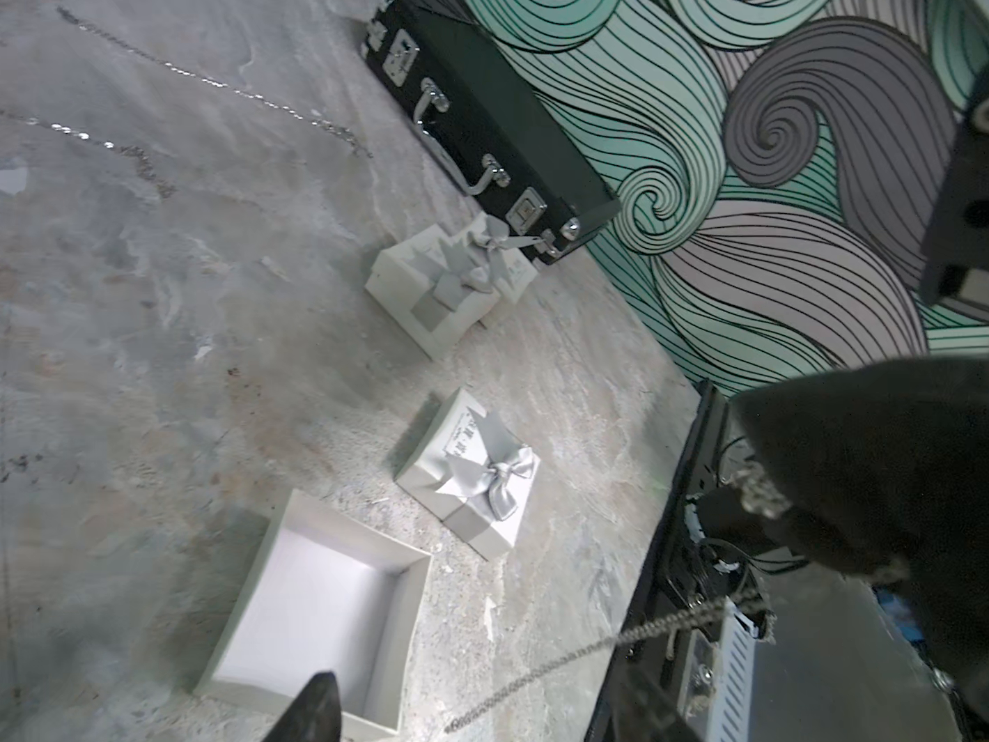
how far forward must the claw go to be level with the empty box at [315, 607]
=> approx. 0.091 m
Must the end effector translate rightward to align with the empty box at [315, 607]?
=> no
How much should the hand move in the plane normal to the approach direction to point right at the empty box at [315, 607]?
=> 0.073 m left, 0.079 m down
